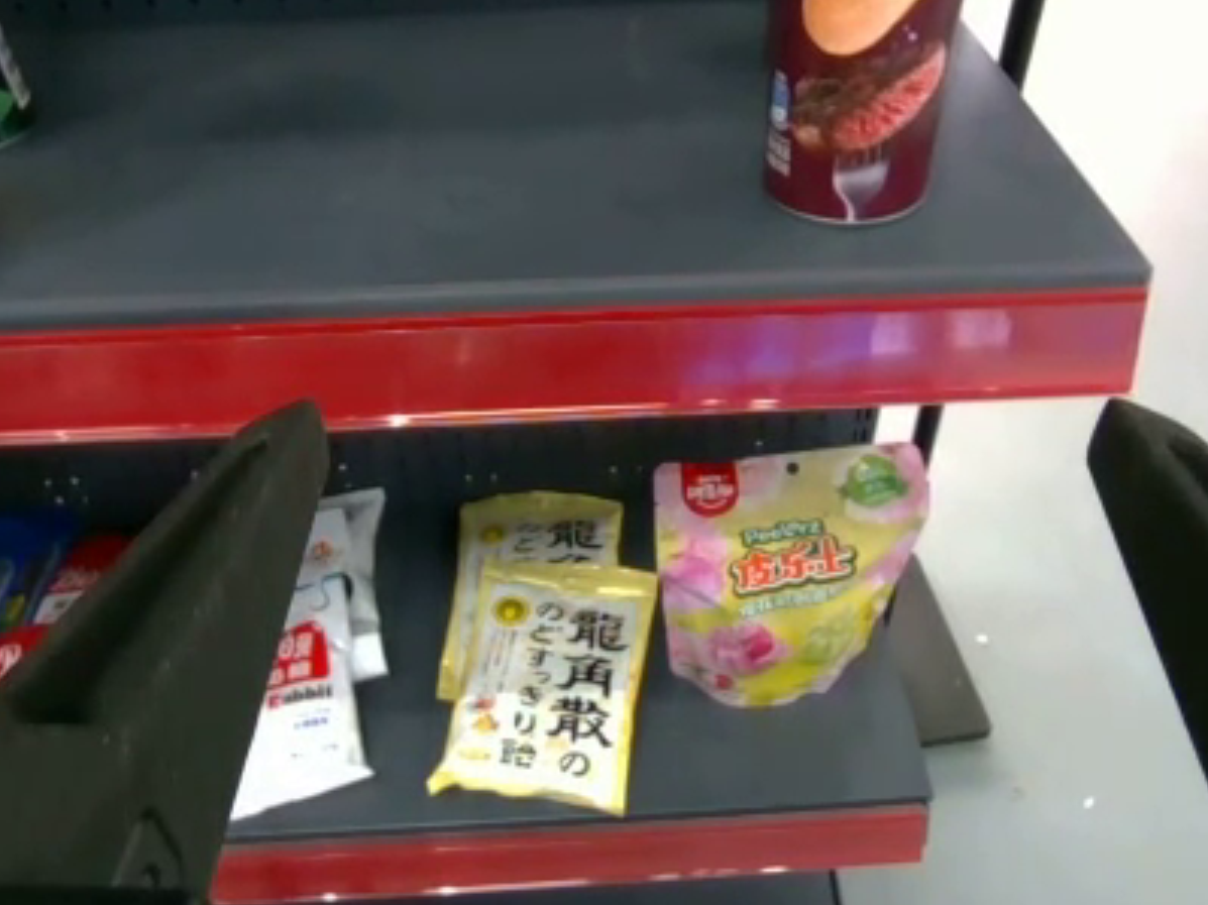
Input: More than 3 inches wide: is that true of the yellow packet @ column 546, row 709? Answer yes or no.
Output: yes
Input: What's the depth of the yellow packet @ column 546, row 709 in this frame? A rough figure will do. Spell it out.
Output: twenty-eight inches
